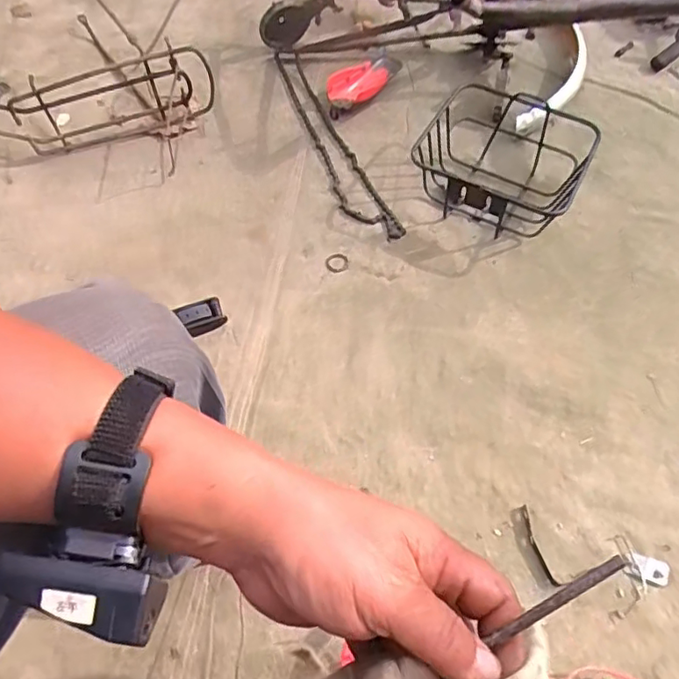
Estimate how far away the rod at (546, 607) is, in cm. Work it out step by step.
Edges: (486, 644), (623, 558)
Real size ≈ 7.1 cm
Apparent size = √((623 - 486)² + (644 - 558)²) = 162 px
Focal length ≈ 590 px
Depth = focal length × real size / apparent size = 590 × 7.1 / 162 = 25.9 cm
